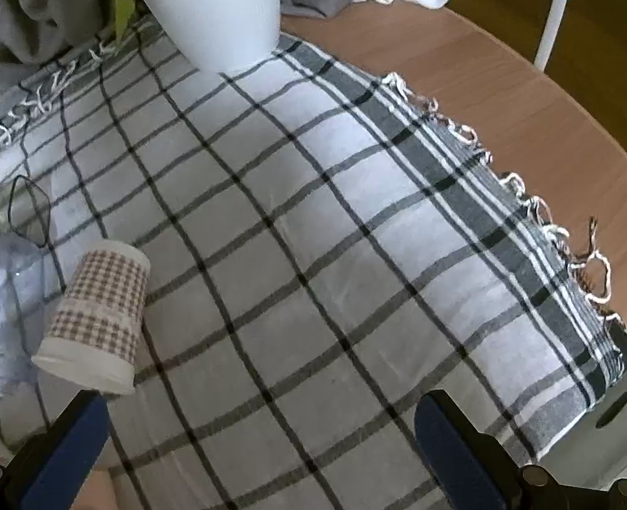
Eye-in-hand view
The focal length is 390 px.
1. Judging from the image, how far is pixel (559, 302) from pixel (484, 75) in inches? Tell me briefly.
Straight line: 9.6 in.
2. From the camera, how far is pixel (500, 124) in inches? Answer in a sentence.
I'd say 12.4 in.
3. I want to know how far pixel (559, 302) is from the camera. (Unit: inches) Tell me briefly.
Looks like 9.3 in.
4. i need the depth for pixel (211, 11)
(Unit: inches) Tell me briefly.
Around 11.5 in.
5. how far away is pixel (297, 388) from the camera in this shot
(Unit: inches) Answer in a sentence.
It's 9.1 in away.
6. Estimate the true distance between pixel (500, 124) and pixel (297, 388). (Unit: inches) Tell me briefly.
Best guess: 11.3 in.
